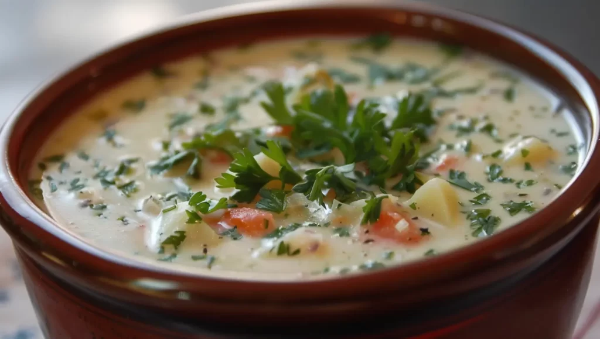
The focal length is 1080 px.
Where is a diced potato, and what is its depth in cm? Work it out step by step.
Location: (179, 224)
Edges: (147, 226), (218, 235)
Apparent size = sqrt((218 - 147)^2 + (235 - 226)^2) = 72 px
Actual size ≈ 1.4 cm
Distance from the camera = focal length * actual size / apparent size = 1080 * 1.4 / 72 = 21.0 cm
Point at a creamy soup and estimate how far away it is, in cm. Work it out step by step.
Location: (307, 156)
Edges: (34, 177), (580, 139)
Apparent size = sqrt((580 - 34)^2 + (177 - 139)^2) = 547 px
Actual size ≈ 12.2 cm
Distance from the camera = focal length * actual size / apparent size = 1080 * 12.2 / 547 = 24.1 cm
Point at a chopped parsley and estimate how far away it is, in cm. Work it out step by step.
Location: (327, 182)
Edges: (292, 188), (353, 180)
Apparent size = sqrt((353 - 292)^2 + (188 - 180)^2) = 62 px
Actual size ≈ 1.3 cm
Distance from the camera = focal length * actual size / apparent size = 1080 * 1.3 / 62 = 22.6 cm
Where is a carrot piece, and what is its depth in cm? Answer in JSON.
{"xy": [394, 232], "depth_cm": 21.0}
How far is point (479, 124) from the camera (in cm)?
25.7
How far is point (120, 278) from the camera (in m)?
0.18
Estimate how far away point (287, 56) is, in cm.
30.7
